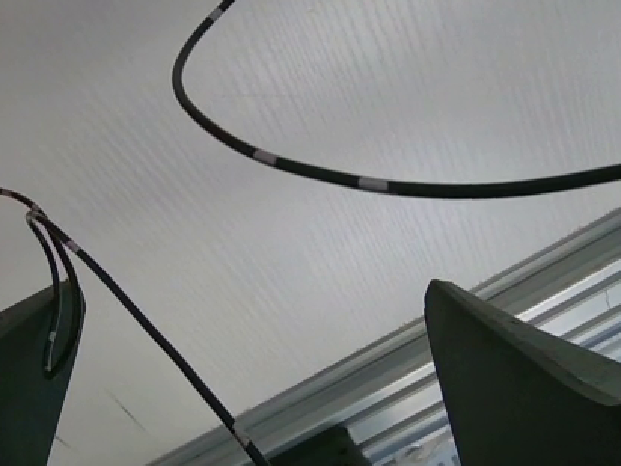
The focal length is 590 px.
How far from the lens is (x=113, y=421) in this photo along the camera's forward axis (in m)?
0.326

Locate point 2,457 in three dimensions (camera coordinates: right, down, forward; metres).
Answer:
(-0.054, 0.040, 0.100)

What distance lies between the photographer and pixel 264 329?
322 mm

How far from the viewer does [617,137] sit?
324 mm

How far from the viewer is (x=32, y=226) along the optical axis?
243mm

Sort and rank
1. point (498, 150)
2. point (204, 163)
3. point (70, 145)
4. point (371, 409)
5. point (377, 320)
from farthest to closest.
1. point (371, 409)
2. point (377, 320)
3. point (498, 150)
4. point (204, 163)
5. point (70, 145)

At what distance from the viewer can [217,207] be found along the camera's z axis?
272mm

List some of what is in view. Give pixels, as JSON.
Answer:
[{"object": "thin black cable", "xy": [270, 159]}]

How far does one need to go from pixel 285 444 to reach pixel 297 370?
2.21 inches

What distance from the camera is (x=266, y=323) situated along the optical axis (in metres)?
0.319

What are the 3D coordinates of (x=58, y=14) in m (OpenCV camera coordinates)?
(-0.093, -0.080, 0.208)

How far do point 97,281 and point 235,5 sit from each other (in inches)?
5.53

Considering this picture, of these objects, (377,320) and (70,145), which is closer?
(70,145)

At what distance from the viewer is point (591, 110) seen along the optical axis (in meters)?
0.309

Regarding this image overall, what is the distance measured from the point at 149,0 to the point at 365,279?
18.0 centimetres

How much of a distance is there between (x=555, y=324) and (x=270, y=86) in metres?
0.257

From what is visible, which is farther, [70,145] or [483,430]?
[70,145]

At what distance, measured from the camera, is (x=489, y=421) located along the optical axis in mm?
113
